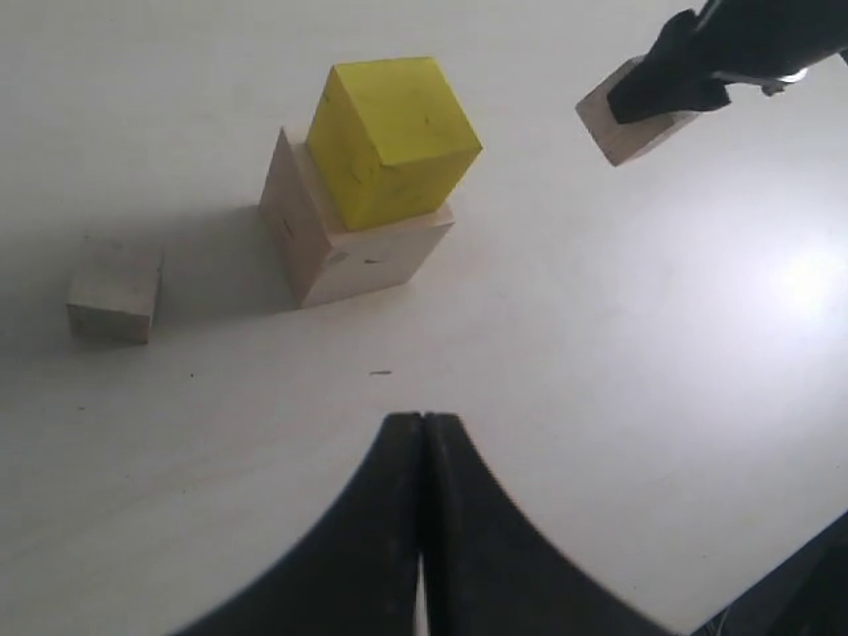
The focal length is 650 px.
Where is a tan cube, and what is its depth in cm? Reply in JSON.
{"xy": [334, 264], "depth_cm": 36.0}
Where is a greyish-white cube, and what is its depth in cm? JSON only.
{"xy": [113, 294], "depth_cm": 32.7}
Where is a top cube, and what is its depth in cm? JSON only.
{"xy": [392, 142], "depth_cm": 30.1}
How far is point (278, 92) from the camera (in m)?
0.47
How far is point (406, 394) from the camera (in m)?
0.40
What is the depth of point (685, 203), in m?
0.59
